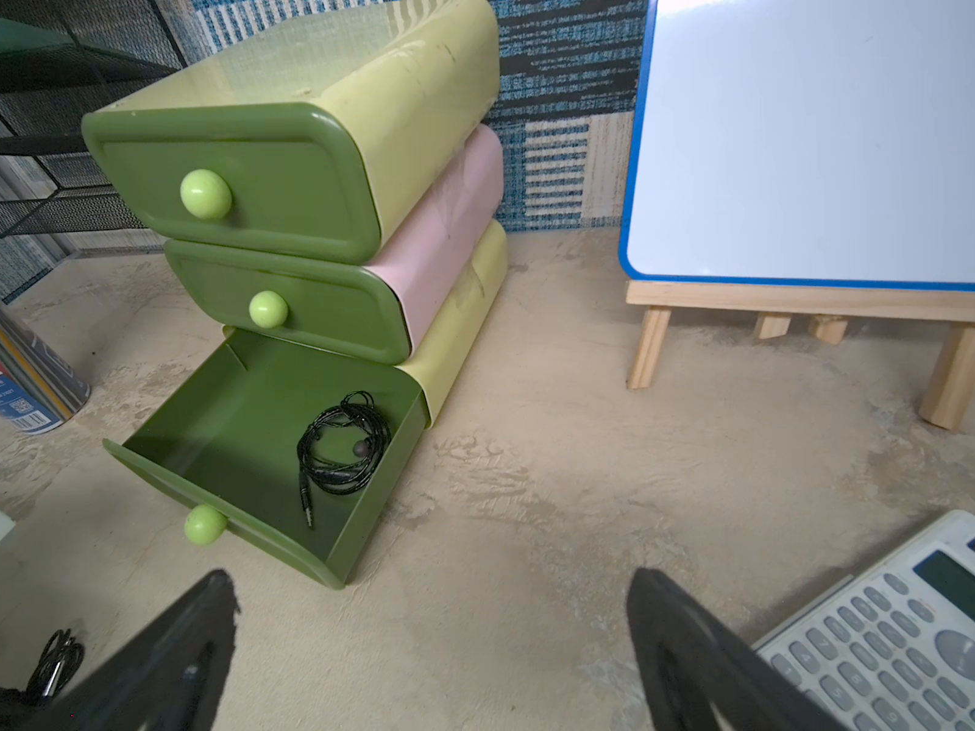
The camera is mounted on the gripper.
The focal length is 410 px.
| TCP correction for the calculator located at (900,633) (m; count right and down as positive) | (0.224, 0.110) |
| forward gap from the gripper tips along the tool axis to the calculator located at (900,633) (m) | 0.061 |
